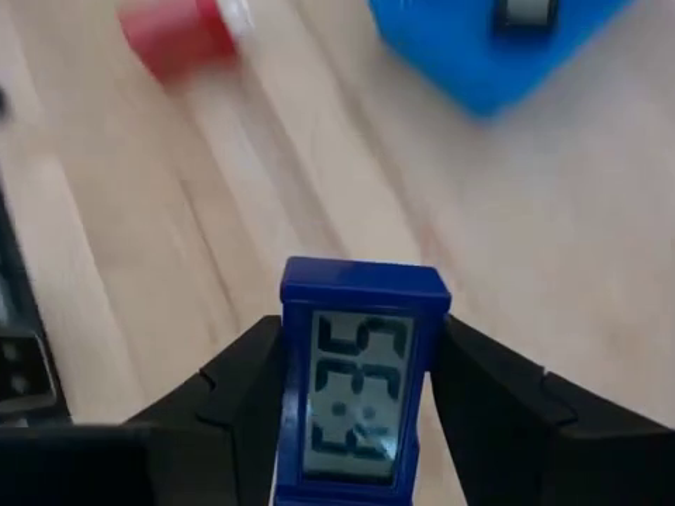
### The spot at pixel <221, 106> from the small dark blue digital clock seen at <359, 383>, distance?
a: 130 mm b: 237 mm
b

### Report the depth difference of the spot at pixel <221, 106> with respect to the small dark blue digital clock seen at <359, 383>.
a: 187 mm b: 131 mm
a

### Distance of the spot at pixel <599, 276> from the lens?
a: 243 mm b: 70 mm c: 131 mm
a

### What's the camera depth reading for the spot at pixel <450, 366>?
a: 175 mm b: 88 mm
b

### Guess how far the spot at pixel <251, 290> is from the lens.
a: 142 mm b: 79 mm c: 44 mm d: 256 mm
d

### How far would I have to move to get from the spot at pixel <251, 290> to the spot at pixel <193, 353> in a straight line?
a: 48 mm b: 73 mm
a

